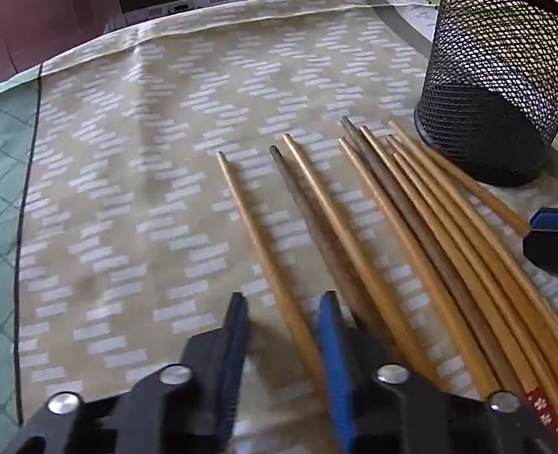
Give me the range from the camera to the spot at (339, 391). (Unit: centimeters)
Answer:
8.1
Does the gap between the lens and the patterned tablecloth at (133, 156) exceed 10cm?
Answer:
Yep.
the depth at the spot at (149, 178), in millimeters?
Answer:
171
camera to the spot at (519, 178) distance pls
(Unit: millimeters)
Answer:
159
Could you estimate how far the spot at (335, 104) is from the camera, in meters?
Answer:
0.201
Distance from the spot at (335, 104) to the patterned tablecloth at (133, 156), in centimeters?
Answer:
11.4
